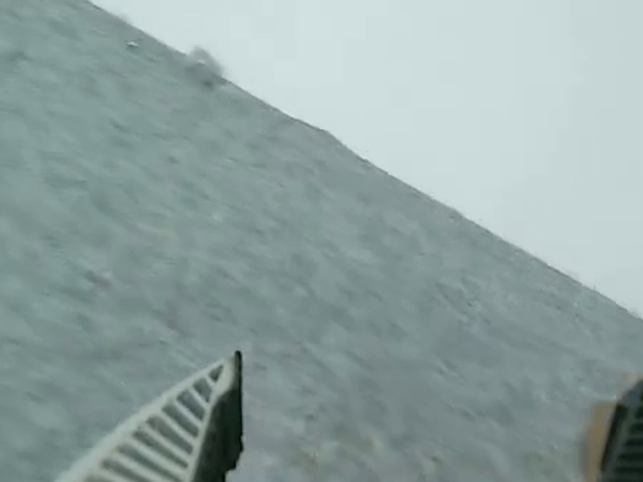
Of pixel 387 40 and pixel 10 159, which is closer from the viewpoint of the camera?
pixel 10 159

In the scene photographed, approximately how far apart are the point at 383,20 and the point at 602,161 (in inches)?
6.87

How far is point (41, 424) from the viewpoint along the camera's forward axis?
0.664 ft

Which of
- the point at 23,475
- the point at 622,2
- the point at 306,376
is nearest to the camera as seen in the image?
the point at 23,475

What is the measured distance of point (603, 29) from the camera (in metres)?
0.40

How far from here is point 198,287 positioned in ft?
0.91

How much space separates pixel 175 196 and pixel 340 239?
0.09 metres

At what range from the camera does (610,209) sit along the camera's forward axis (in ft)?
1.48

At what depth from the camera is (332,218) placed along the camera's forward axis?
0.36 metres

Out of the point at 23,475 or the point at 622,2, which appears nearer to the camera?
the point at 23,475

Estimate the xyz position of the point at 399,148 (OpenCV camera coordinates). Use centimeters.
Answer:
(5.7, -6.8, 47.6)

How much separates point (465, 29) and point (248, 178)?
0.18 meters

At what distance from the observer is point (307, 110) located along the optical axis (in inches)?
18.82

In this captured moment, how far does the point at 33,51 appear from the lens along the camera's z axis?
36.0 cm

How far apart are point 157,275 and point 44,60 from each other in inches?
6.43

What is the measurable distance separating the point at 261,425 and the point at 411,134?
0.942 feet

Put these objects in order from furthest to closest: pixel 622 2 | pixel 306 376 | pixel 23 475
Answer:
pixel 622 2 > pixel 306 376 > pixel 23 475

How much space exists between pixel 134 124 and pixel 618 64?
11.57 inches

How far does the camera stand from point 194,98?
15.31 inches

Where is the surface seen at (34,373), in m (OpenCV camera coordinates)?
(-0.097, 0.045, 0.216)

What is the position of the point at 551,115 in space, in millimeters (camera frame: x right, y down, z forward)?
(153, -83, 435)

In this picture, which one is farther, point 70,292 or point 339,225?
point 339,225

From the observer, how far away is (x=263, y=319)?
0.28 m
